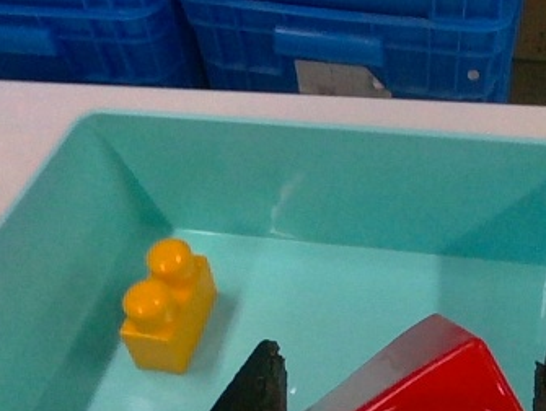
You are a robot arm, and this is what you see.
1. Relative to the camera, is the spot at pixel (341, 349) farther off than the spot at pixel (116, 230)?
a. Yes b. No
b
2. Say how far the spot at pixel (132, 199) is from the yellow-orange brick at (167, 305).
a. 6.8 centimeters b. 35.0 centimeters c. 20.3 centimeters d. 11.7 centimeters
d
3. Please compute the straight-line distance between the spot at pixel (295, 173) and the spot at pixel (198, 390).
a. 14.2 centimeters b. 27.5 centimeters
a
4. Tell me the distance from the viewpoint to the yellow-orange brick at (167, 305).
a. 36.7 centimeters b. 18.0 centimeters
a
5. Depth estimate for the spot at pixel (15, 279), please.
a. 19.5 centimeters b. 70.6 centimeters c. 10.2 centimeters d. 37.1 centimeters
d
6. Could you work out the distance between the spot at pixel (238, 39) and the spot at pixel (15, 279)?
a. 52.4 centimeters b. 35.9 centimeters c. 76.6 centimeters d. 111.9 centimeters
b
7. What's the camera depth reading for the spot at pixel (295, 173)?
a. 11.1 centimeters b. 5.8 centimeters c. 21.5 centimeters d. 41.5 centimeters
d
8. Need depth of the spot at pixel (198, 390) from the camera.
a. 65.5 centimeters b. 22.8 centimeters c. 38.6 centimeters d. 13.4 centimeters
c
